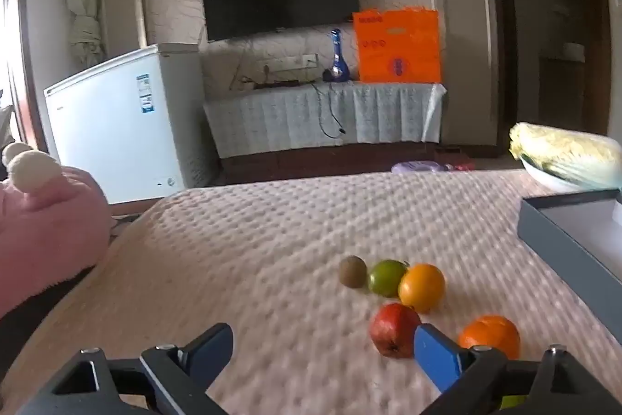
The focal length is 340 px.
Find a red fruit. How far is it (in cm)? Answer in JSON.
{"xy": [392, 328], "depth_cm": 19.8}
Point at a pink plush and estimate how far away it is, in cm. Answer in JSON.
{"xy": [38, 227], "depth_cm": 24.9}
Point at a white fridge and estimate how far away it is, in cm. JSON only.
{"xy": [127, 121], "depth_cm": 143.4}
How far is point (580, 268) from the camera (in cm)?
22.1
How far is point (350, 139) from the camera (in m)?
1.675
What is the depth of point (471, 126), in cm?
194.2
